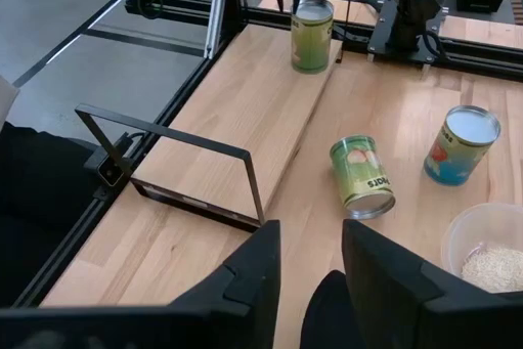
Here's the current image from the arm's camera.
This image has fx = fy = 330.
fingertip distance (the silver-topped can located at [470, 131])	39 cm.
axial distance tip to the green-labelled can located at [362, 181]	30 cm.
lateral move to align with the green-labelled can located at [362, 181]	Right: 9 cm.
